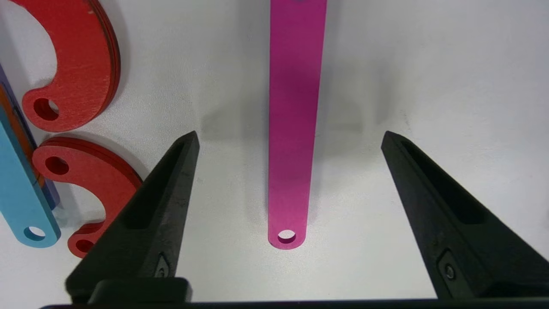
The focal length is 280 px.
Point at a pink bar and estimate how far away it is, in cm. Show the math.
Position in the image: (292, 128)
Edge pixels: (269, 123), (315, 125)
Apparent span = sqrt((315 - 269)^2 + (125 - 123)^2) = 46 px
Actual span: about 2.0 cm
Depth = focal length * actual span / apparent span = 280 * 2.0 / 46 = 12.2 cm
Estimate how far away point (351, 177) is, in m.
0.144
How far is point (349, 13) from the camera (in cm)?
10.9
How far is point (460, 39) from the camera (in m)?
0.115
